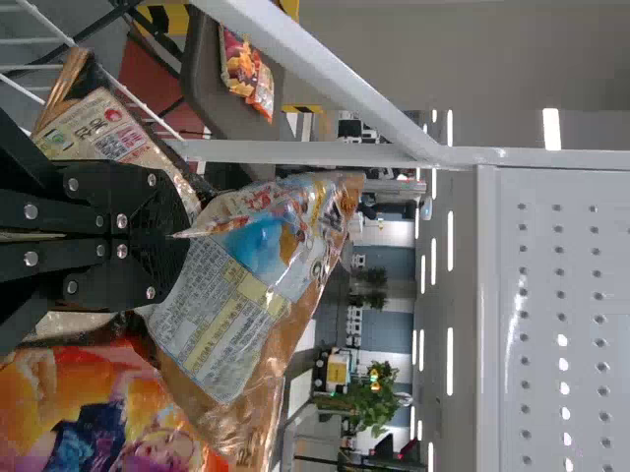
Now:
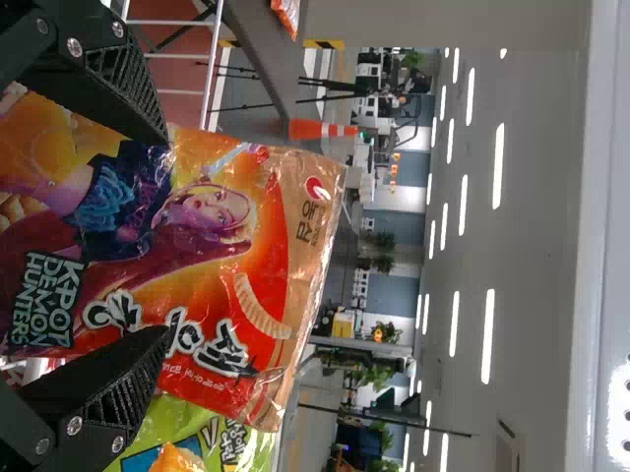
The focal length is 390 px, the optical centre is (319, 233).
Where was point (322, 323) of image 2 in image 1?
[316, 366]
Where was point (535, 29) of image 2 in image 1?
[499, 90]
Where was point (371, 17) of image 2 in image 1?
hidden
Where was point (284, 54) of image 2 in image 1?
[261, 135]
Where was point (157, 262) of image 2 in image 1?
out of view
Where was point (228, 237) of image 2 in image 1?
out of view
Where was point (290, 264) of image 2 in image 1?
out of view
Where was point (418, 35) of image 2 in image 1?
[391, 97]
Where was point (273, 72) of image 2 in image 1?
hidden
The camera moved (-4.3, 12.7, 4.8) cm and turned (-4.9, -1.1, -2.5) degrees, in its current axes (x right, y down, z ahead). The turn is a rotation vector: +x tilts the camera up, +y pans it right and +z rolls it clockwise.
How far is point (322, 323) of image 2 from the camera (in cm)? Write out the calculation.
In image 1: (316, 366)
Lens distortion: small
Corrected for the turn = (316, 366) rotated by (4.9, 1.1, 2.5) degrees = (319, 330)
Shift in y = 330 - 323 = 7 px, too small to triangulate
Estimated depth ~ 657.5 cm
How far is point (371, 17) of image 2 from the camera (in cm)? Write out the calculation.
In image 1: hidden, so can't triangulate
Estimated depth ~ 198.8 cm
